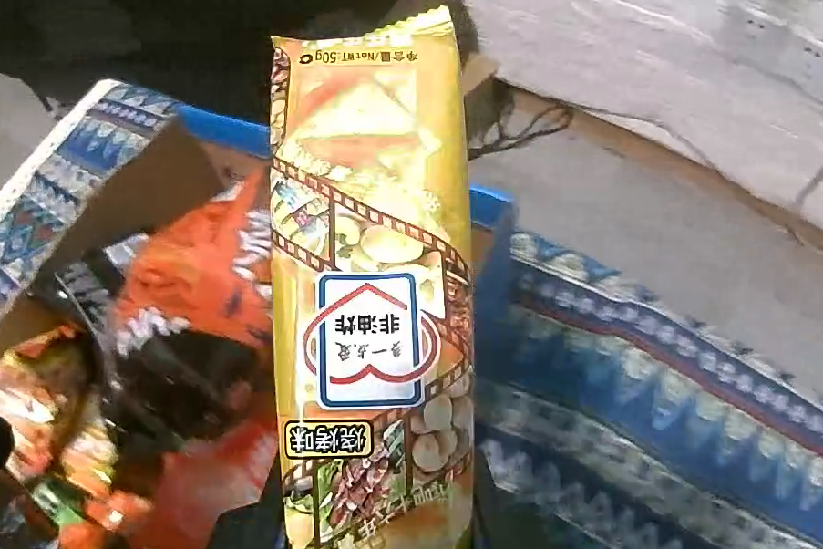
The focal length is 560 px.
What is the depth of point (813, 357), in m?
0.649
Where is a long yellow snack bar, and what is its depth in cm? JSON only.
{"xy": [370, 190], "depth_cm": 10.1}
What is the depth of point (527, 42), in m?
0.797
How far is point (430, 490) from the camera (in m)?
0.089
